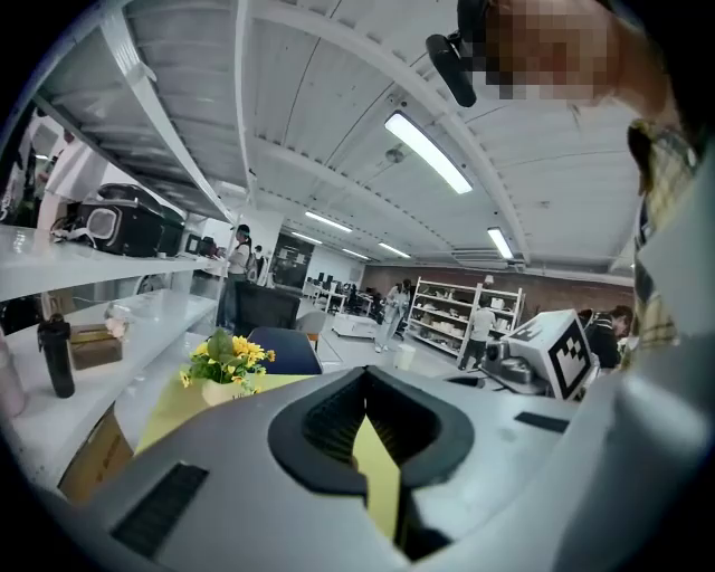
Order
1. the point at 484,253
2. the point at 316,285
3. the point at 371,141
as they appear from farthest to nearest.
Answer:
the point at 316,285
the point at 484,253
the point at 371,141

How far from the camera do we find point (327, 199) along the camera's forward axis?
11.775 ft

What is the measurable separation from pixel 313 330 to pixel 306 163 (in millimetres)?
2497

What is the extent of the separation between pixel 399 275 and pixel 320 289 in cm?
247.7

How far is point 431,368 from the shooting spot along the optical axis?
2930 millimetres

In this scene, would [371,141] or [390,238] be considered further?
[390,238]

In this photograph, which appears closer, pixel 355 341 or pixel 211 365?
pixel 211 365

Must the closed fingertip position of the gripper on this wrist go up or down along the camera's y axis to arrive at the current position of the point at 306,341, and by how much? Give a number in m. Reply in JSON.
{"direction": "down", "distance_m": 0.261}

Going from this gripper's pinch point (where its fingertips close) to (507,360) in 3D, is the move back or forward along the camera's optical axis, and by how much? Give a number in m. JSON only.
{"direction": "forward", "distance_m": 0.021}

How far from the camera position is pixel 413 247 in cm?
497.5

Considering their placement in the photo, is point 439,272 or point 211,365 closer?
point 211,365

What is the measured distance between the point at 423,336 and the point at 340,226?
3.890m

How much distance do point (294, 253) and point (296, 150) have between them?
3072 mm

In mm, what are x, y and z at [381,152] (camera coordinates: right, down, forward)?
(279, -1787, 1911)

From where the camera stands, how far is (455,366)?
317.8 cm

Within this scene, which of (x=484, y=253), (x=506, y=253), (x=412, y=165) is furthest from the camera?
(x=484, y=253)

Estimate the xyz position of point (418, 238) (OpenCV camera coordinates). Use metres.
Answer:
(1.543, -1.262, 4.297)

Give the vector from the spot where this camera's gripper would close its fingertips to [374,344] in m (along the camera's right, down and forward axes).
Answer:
(0.304, 1.251, 3.486)

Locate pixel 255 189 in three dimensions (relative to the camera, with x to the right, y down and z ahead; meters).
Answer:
(-2.621, -2.402, 3.472)

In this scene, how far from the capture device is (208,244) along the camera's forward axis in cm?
388.4

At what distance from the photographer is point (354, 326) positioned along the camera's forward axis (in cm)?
365.7

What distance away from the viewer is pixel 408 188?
253.3 cm

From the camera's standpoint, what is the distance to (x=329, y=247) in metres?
5.126

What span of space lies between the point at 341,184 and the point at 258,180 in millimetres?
2250

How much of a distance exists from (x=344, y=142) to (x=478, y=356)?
15.259ft

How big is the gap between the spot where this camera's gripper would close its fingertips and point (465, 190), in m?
2.277

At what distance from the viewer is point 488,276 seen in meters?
3.536
